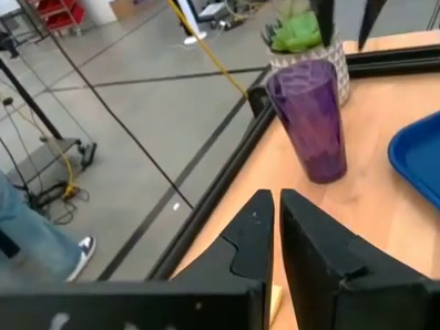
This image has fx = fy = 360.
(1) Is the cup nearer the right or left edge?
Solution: right
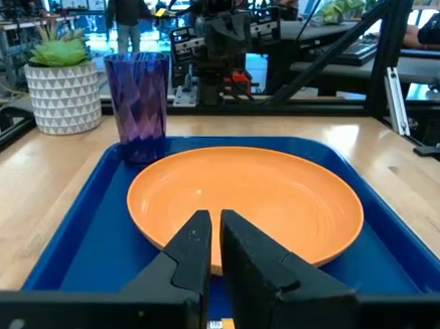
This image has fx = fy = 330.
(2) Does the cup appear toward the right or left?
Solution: left
